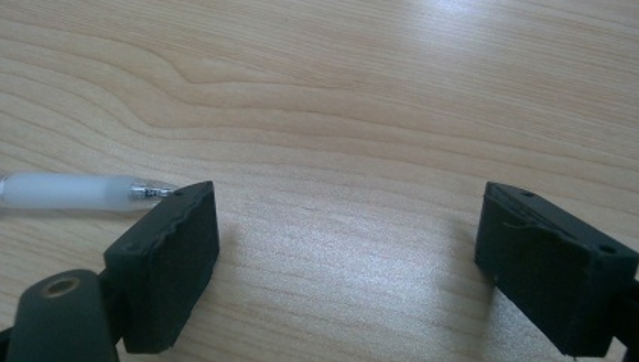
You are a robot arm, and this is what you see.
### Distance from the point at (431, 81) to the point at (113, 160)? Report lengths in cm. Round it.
13 cm

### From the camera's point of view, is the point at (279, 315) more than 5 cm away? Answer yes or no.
yes

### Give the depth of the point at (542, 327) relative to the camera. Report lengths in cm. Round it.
7 cm

